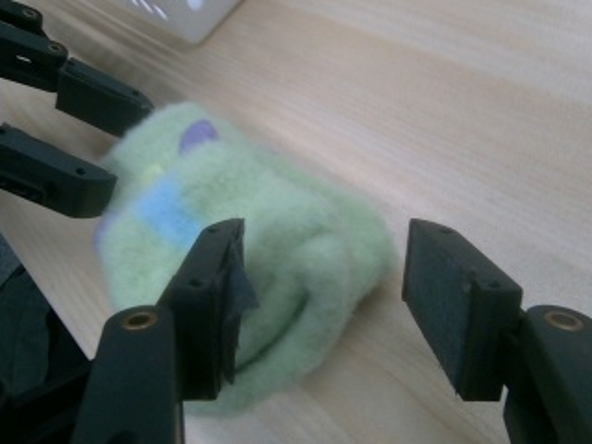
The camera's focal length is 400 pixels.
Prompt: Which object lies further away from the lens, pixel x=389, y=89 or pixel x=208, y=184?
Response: Pixel x=389, y=89.

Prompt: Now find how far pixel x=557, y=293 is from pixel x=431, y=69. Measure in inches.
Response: Roughly 4.0 inches.

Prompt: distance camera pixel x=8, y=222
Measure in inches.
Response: Roughly 8.5 inches.

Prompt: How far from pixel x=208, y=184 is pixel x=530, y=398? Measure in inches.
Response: Roughly 3.4 inches.

